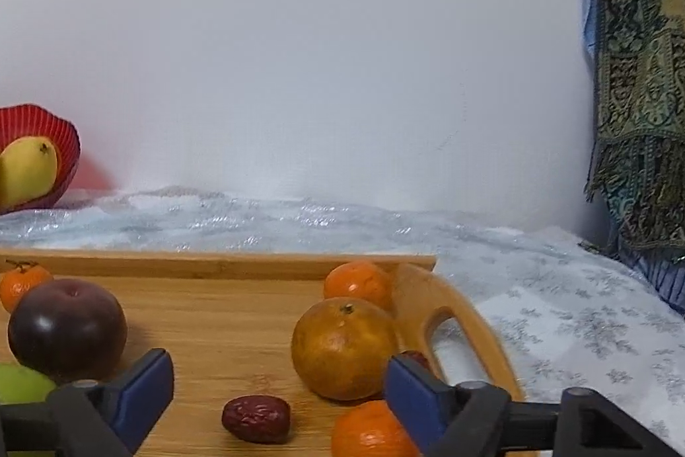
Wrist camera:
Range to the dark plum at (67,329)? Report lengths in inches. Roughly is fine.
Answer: 9 in.
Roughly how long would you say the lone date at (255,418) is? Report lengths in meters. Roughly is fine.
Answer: Best guess, 0.03 m.
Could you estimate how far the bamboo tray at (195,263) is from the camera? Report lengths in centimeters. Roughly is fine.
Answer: Looks like 35 cm.
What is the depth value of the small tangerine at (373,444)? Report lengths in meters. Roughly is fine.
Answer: Estimated at 0.18 m.
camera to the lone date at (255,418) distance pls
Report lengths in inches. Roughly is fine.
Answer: Close to 8 in.
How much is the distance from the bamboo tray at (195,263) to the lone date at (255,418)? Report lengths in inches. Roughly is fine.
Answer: Close to 7 in.
